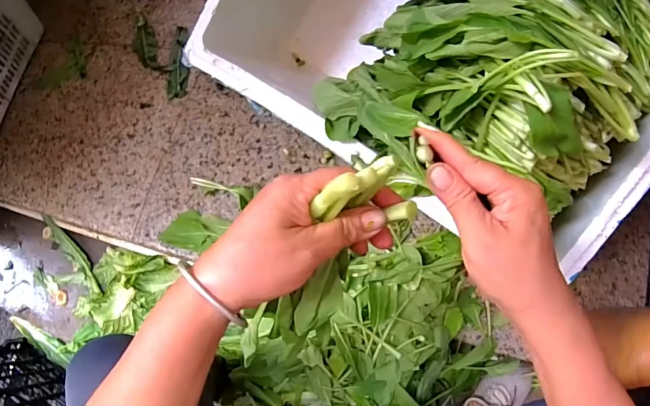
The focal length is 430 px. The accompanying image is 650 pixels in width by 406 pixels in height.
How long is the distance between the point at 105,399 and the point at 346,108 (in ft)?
1.21

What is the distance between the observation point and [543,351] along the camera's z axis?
0.752 ft

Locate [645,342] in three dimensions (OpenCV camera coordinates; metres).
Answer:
(0.394, 0.152, 0.401)

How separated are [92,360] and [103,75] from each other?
0.64 m

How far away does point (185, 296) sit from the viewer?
243 mm

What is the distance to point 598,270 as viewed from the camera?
635 millimetres

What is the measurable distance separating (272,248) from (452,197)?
0.369ft

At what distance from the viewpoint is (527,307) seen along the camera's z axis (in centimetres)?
22.9

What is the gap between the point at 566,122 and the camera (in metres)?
0.32

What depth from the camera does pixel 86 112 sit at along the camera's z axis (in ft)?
2.42

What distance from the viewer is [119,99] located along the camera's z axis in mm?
739

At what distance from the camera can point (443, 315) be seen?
586mm

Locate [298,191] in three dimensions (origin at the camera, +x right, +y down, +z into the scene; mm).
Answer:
(-15, -7, 256)

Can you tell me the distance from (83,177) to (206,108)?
25.7 cm

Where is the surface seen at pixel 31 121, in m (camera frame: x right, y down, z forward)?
(-0.604, -0.201, 0.738)

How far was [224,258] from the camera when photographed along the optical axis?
24.6 centimetres
